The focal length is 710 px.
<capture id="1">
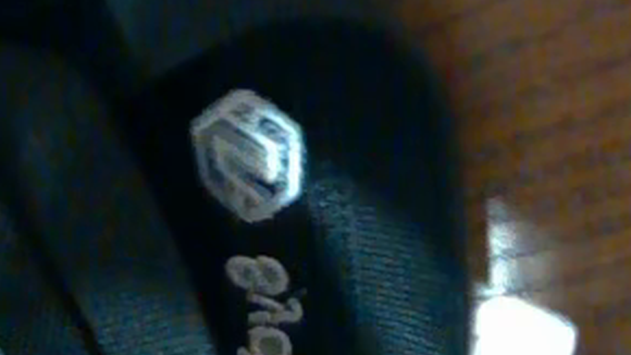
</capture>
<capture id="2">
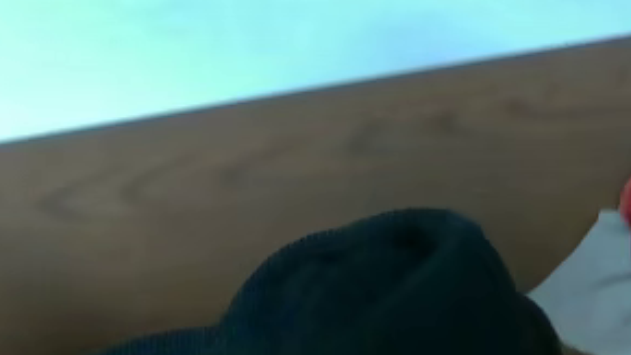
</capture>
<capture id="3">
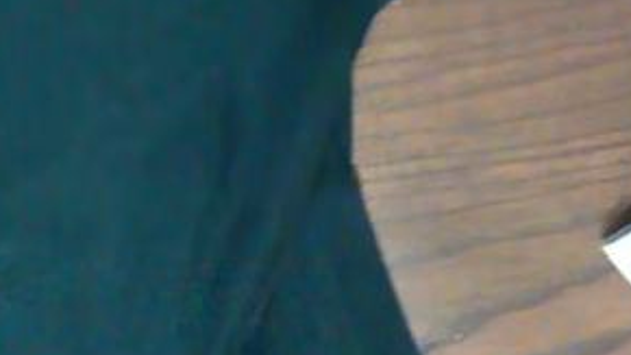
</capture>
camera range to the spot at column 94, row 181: 24.0 centimetres
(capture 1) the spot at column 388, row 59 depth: 8.1 centimetres
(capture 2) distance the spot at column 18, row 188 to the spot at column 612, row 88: 63.8 centimetres
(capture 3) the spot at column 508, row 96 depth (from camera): 23.6 centimetres
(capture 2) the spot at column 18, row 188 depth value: 77.3 centimetres
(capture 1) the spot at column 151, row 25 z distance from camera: 8.4 centimetres
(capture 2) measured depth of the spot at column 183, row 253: 68.5 centimetres
